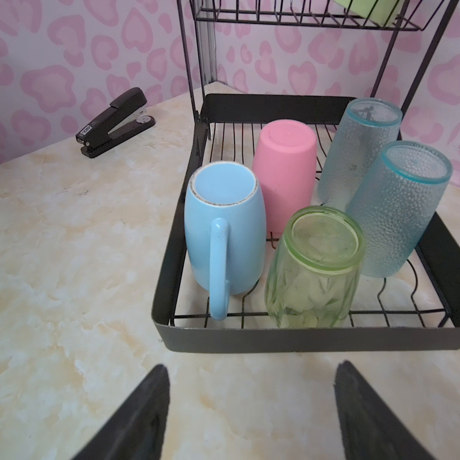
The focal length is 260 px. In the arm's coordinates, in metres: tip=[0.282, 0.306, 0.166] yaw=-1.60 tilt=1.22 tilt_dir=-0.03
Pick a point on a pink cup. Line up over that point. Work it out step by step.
Pink cup: at (284, 163)
Spot straight below the gripper: (245, 438)
Error right in the picture: about 0.037 m
Error up in the picture: about 0.192 m
Picture right, in the arm's axes = (cos(yaw), sin(yaw)) = (cos(-1.60), sin(-1.60)) = (-0.029, -1.000)
Picture up, in the arm's axes = (-sin(yaw), cos(yaw)) = (1.000, -0.029)
Move = error right * picture right + error up * picture up = 0.037 * (-0.029, -1.000) + 0.192 * (1.000, -0.029) = (0.191, -0.043) m
New position = tip + move = (0.282, 0.306) + (0.191, -0.043) = (0.473, 0.263) m
Length of the move = sqrt(0.191^2 + (-0.043)^2) = 0.196 m
Lined up before the move (within 0.02 m)? 0.196 >= 0.02, so no
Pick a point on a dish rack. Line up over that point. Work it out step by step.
Dish rack: at (429, 309)
Spot straight below the gripper: (245, 438)
Error right in the picture: about 0.190 m
Error up in the picture: about 0.098 m
Picture right, in the arm's axes = (cos(yaw), sin(yaw)) = (cos(-1.60), sin(-1.60)) = (-0.029, -1.000)
Picture up, in the arm's axes = (-sin(yaw), cos(yaw)) = (1.000, -0.029)
Move = error right * picture right + error up * picture up = 0.190 * (-0.029, -1.000) + 0.098 * (1.000, -0.029) = (0.092, -0.193) m
New position = tip + move = (0.282, 0.306) + (0.092, -0.193) = (0.374, 0.113) m
Length of the move = sqrt(0.092^2 + (-0.193)^2) = 0.214 m
Lined up before the move (within 0.02 m)? 0.214 >= 0.02, so no
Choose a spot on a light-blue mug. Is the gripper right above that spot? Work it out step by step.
Light-blue mug: at (225, 206)
Spot straight below the gripper: (245, 438)
Error right in the picture: about -0.016 m
Error up in the picture: about 0.119 m
Picture right, in the arm's axes = (cos(yaw), sin(yaw)) = (cos(-1.60), sin(-1.60)) = (-0.029, -1.000)
Picture up, in the arm's axes = (-sin(yaw), cos(yaw)) = (1.000, -0.029)
Move = error right * picture right + error up * picture up = -0.016 * (-0.029, -1.000) + 0.119 * (1.000, -0.029) = (0.119, 0.013) m
New position = tip + move = (0.282, 0.306) + (0.119, 0.013) = (0.401, 0.319) m
Length of the move = sqrt(0.119^2 + 0.013^2) = 0.120 m
Lined up (within 0.02 m)? 0.120 >= 0.02, so no
